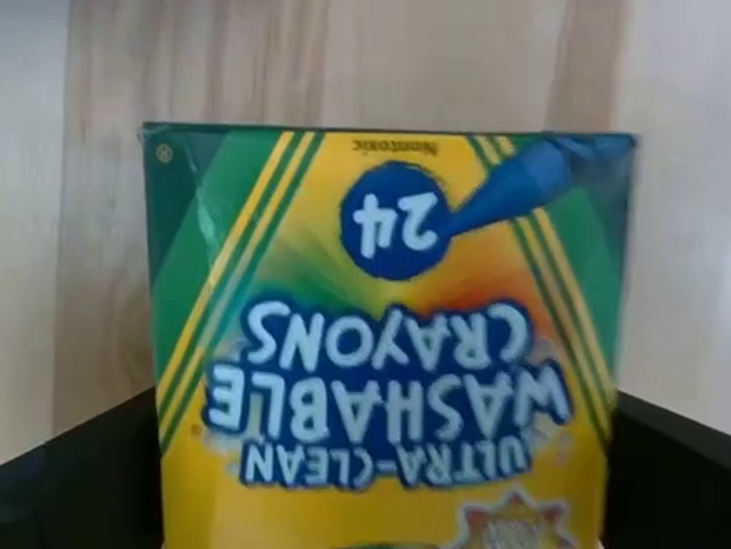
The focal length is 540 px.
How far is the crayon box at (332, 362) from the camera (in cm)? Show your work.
Real size ≈ 6.8 cm
Edges: (157, 362), (615, 362)
Size in the image = 615 - 157 = 458 px
Depth = focal length · real size / size in the image = 540 · 6.8 / 458 = 8.0 cm
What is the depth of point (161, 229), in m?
0.075
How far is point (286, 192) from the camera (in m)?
0.074
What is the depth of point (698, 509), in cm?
6.9
